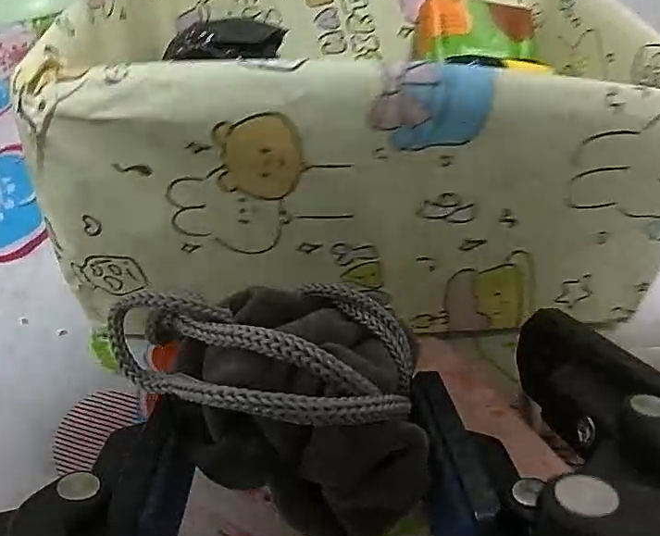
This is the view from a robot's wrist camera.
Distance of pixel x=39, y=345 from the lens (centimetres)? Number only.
18
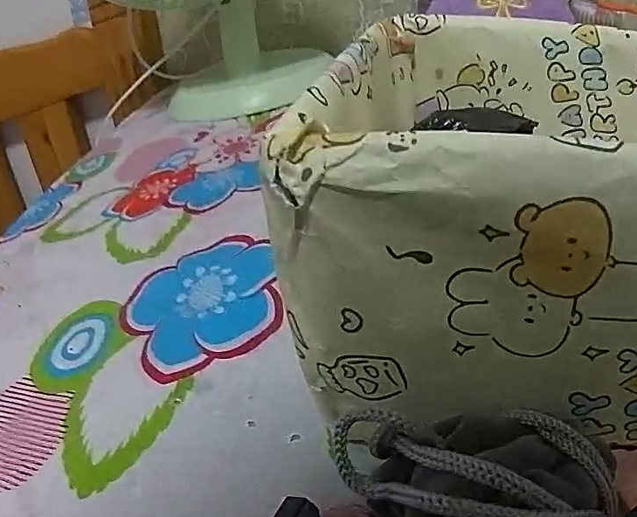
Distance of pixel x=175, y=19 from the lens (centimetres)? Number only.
60
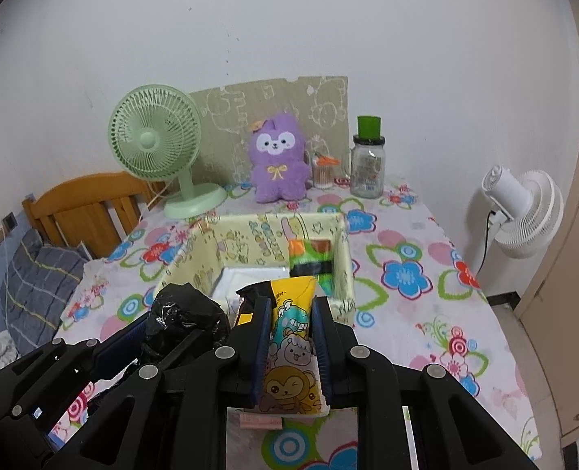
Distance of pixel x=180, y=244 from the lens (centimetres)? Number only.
47
